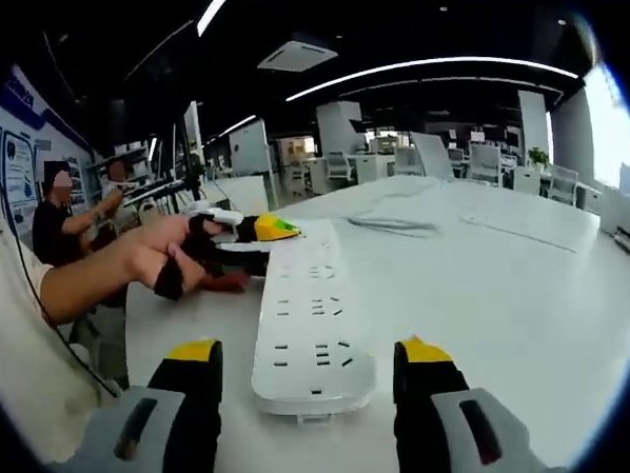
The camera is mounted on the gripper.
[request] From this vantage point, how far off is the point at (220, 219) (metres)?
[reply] Roughly 0.234 metres from the viewpoint.
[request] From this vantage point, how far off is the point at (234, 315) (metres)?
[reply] Roughly 0.216 metres from the viewpoint.
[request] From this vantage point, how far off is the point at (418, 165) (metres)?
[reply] Roughly 2.960 metres from the viewpoint.
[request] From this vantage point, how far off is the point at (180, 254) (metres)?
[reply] Roughly 0.226 metres from the viewpoint.
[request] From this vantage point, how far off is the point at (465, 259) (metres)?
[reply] Roughly 0.260 metres from the viewpoint.
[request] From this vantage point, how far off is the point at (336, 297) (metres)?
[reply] Roughly 0.163 metres from the viewpoint.
